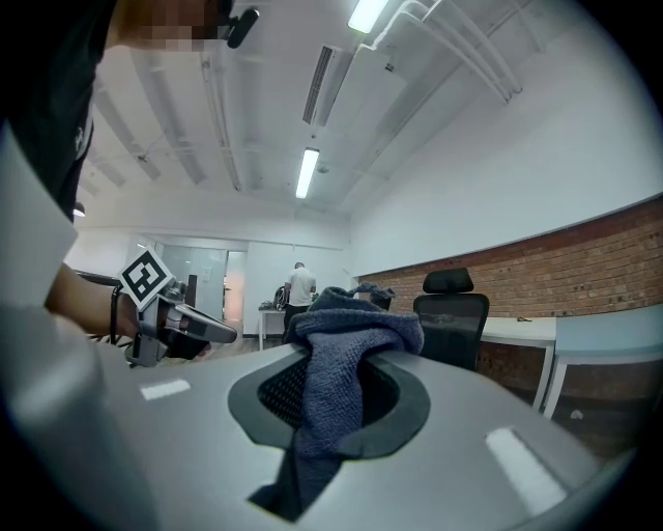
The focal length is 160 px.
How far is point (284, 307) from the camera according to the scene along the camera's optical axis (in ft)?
8.442

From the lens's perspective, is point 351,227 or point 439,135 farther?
point 351,227

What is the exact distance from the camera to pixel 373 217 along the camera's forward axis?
117.57 inches

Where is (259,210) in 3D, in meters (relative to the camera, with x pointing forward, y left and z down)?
(3.318, 1.729, -1.301)

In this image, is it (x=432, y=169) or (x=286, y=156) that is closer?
(x=432, y=169)

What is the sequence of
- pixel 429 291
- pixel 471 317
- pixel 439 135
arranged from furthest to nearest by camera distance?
pixel 439 135 > pixel 429 291 > pixel 471 317

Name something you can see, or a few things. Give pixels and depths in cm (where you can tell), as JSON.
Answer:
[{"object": "chair", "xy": [454, 323], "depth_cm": 81.5}, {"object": "cloth", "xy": [342, 379]}]

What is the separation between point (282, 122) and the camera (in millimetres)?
1738

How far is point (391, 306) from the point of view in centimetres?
255.5

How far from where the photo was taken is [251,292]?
3.038m

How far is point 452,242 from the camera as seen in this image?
1.467 m

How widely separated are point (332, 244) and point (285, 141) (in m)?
2.365

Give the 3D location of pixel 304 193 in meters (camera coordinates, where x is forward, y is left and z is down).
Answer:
(2.667, 0.548, -1.319)

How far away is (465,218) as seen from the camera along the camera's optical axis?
1.303 metres

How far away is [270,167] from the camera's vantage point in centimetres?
263.7

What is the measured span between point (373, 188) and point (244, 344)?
3.864 meters

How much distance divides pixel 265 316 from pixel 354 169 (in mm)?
3324

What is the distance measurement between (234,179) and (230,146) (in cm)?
93.5
